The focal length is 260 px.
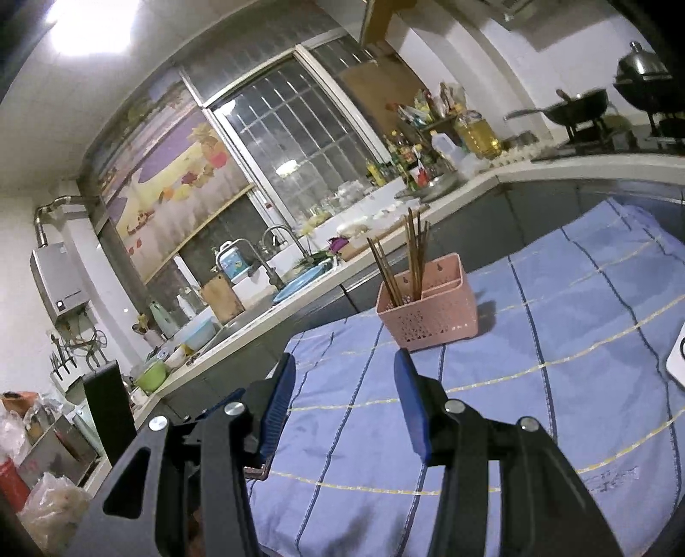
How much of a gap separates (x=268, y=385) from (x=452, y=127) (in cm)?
149.2

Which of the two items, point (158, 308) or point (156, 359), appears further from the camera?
point (158, 308)

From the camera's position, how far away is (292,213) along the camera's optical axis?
1.593 m

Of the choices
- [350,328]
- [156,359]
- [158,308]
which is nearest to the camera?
[350,328]

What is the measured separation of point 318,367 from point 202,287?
1.286 meters

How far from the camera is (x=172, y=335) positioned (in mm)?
1568

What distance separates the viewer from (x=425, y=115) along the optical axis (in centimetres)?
109.0

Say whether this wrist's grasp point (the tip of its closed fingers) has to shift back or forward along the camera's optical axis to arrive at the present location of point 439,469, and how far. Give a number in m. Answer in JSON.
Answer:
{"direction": "forward", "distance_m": 0.129}

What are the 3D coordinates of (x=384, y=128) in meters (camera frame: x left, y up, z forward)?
(-0.240, 0.978, 1.332)

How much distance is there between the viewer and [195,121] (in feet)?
4.066

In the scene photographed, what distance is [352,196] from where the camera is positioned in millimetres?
1376

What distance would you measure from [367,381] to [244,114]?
1.809 m

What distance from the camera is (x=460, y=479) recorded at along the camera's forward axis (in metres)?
0.048

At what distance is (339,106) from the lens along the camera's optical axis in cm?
131.0

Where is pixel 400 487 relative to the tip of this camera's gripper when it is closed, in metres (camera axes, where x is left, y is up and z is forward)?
(-0.070, -0.211, 0.134)

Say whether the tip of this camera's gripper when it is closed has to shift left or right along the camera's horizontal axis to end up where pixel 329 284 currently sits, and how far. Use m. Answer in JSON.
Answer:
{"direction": "left", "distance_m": 0.052}

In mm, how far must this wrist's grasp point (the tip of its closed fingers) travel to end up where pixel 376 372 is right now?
389

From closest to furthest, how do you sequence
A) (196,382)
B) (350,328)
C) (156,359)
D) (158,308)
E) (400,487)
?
(400,487) → (350,328) → (196,382) → (156,359) → (158,308)

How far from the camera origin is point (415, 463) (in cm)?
28.3

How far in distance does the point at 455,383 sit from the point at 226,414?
366 millimetres

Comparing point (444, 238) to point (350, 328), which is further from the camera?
point (444, 238)

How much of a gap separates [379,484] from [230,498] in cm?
32.5

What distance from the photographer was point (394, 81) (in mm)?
1241

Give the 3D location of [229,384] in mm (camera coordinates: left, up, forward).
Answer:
(510, -404, 1045)

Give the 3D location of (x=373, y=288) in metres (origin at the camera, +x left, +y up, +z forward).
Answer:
(-0.105, 0.018, 0.942)

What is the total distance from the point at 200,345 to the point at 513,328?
1.492 m

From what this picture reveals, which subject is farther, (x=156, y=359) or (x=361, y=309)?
(x=156, y=359)
